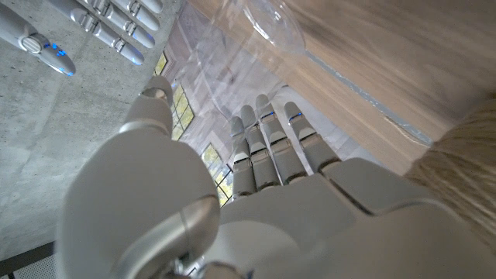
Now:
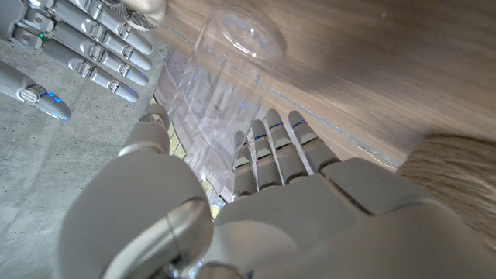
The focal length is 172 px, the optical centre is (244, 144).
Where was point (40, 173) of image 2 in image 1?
[50, 120]
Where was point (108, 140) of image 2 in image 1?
[115, 95]
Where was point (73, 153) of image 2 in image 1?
[81, 103]
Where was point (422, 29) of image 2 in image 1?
out of view
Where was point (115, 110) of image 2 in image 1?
[123, 64]
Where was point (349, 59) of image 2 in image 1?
out of view
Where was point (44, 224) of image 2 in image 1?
[55, 170]
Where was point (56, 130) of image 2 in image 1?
[64, 77]
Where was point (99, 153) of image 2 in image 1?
[107, 107]
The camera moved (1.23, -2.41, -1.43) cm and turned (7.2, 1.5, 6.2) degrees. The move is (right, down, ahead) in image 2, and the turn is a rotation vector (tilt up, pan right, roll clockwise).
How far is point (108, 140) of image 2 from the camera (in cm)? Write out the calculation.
In image 1: (115, 95)
Lens distortion: small
Without the rotation = (115, 95) rotated by (-7.2, -1.5, -6.2) degrees = (107, 131)
Shift in y = 131 - 140 = -9 px, too small to triangulate
Depth ≈ 80.8 cm
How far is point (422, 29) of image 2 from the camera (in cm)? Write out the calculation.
In image 1: out of view, so can't triangulate
Depth ≈ 6.7 cm
